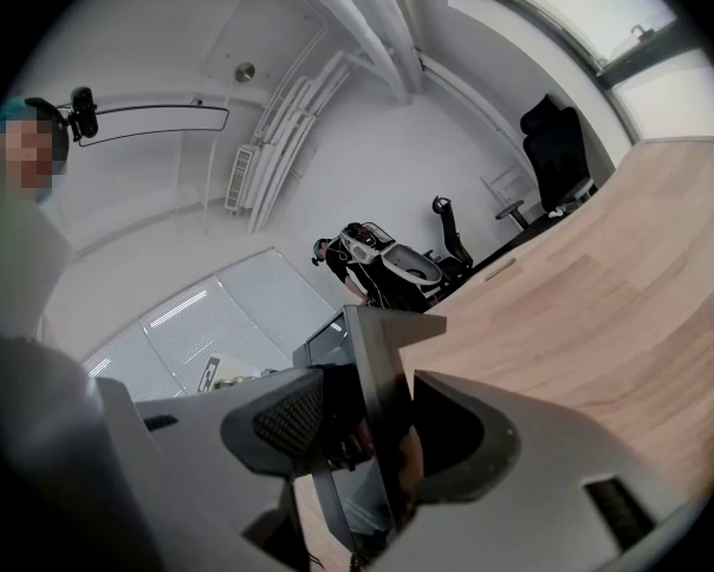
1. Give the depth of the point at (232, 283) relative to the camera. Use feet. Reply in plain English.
Around 7.1 feet.
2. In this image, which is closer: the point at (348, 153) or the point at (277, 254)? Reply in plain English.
The nearer one is the point at (348, 153).
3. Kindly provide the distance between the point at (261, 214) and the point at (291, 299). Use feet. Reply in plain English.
~4.6 feet
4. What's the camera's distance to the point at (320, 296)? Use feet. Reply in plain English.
Looks like 9.6 feet.
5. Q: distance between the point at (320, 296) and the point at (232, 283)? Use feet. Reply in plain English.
It comes to 4.4 feet.
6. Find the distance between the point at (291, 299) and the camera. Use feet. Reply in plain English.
Maybe 8.4 feet.
